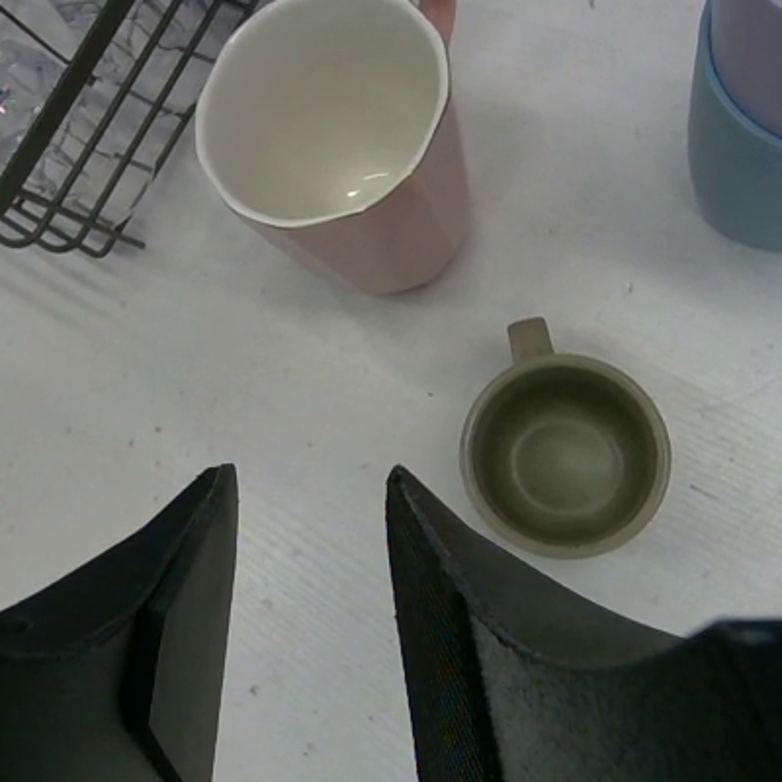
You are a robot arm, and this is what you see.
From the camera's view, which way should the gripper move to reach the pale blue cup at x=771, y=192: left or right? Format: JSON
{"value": "right"}
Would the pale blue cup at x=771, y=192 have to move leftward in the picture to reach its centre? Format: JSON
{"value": "yes"}
